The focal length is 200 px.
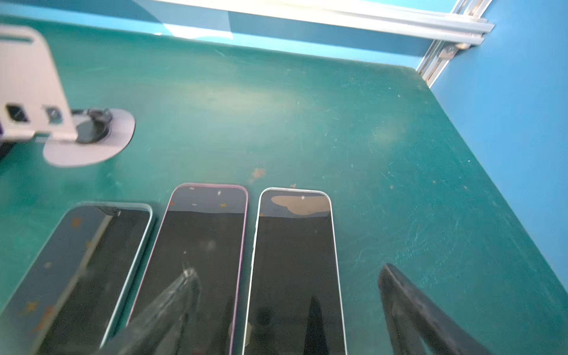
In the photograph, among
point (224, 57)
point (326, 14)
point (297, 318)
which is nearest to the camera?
point (297, 318)

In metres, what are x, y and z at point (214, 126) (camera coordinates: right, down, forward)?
(-0.091, -0.044, 0.257)

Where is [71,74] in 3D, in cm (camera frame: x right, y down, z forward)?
(-30.6, -11.8, 28.4)

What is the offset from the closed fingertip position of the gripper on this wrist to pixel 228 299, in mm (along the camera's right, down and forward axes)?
(-42, 46, 56)

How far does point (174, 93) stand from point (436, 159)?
0.370m

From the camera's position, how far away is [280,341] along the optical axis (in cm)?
13.9

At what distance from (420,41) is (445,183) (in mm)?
288

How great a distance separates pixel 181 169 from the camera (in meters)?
0.215

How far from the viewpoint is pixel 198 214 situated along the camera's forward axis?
183mm

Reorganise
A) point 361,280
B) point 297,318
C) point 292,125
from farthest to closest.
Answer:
point 292,125
point 361,280
point 297,318

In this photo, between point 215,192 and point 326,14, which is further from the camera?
point 326,14

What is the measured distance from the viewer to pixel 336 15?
324 mm

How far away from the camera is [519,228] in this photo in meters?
0.215

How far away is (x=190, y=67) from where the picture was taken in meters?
0.328

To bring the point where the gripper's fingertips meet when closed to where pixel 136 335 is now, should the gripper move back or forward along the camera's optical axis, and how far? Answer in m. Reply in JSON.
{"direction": "back", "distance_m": 0.033}

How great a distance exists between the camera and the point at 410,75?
0.385 m

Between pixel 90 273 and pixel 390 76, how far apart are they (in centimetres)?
47.1

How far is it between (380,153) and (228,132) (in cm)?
19.7

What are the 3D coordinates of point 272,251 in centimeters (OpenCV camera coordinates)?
(-1.2, 7.2, 17.3)

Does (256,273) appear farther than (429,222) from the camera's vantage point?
No

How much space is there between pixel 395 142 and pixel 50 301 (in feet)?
1.188

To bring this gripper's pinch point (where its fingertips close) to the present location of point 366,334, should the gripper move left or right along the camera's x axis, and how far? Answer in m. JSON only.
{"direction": "right", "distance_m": 0.062}

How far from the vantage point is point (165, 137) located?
0.238 m

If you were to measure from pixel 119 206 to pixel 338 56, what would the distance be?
1.372 feet

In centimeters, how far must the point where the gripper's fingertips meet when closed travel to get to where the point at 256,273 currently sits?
7.8

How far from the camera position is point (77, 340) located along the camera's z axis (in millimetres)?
129
